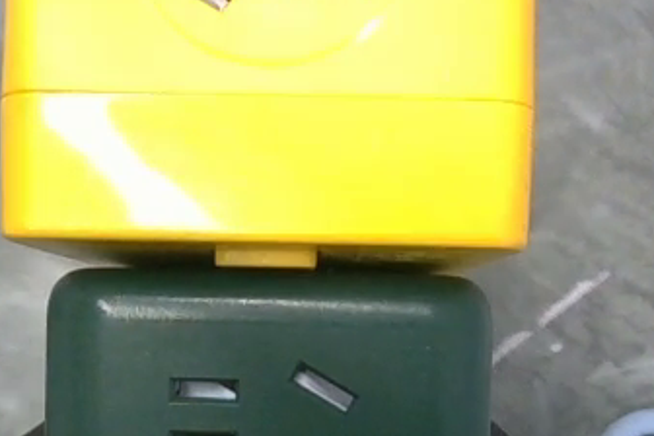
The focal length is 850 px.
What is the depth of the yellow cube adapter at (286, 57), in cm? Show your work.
Physical span: about 5.8 cm
Edges: (4, 57), (532, 57)
Span in the image = 532 - 4 = 528 px
Distance = focal length * physical span / span in the image = 850 * 5.8 / 528 = 9.3 cm
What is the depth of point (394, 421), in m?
0.10
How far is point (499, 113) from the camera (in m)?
0.09
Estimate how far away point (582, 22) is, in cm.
23.3
